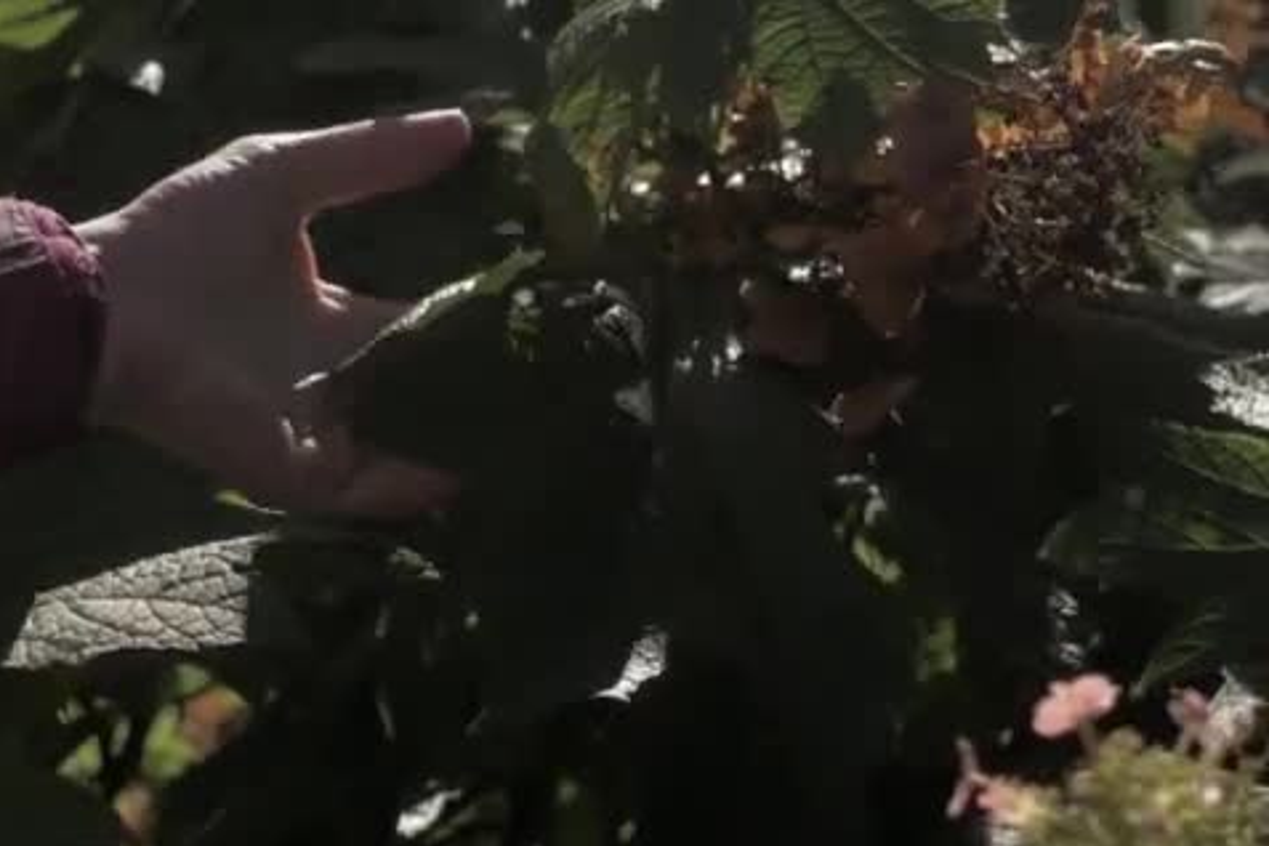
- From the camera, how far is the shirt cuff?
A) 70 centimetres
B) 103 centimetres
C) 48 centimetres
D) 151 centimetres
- D
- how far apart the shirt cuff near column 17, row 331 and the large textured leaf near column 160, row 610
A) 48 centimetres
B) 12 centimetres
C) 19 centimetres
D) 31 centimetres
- B
